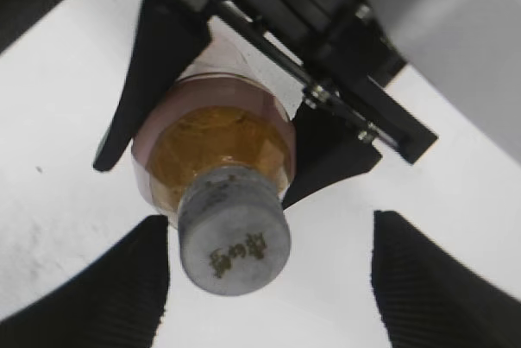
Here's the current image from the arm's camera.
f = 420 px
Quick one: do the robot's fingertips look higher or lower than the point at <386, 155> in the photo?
lower

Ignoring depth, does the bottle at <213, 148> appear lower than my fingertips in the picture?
no

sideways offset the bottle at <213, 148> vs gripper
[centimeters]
1.9 centimeters to the left

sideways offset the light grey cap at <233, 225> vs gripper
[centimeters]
1.0 centimeters to the left

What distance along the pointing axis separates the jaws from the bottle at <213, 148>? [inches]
1.0 inches

